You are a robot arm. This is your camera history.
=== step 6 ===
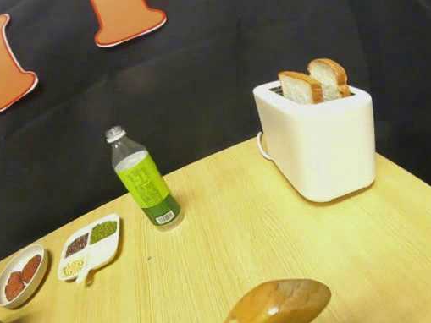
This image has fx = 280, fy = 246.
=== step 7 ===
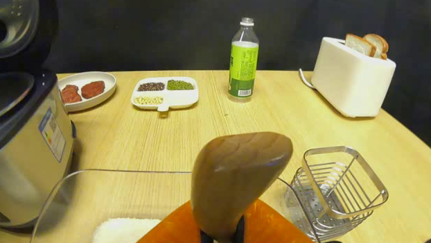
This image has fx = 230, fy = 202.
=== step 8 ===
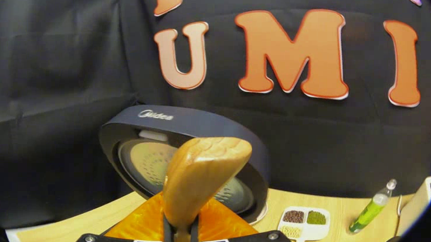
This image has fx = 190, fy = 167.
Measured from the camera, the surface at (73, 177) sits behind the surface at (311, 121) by 122 mm.
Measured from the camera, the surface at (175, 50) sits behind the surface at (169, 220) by 605 mm.
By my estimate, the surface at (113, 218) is 444 mm from the camera.
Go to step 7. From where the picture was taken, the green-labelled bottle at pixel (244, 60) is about 451 mm away.
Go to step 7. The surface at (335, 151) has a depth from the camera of 233 mm.
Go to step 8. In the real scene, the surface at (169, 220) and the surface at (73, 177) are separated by 900 mm, point to point.
